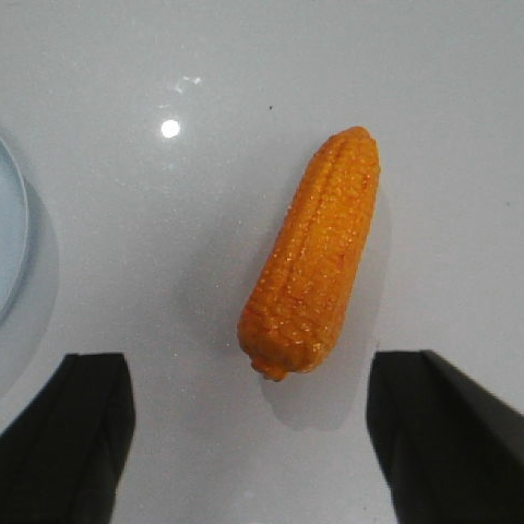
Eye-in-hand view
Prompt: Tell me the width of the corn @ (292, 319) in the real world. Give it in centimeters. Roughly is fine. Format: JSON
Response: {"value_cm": 4}

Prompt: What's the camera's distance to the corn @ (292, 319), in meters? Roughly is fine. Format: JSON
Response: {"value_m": 0.24}

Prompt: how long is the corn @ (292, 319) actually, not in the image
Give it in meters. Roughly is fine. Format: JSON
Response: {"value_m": 0.13}

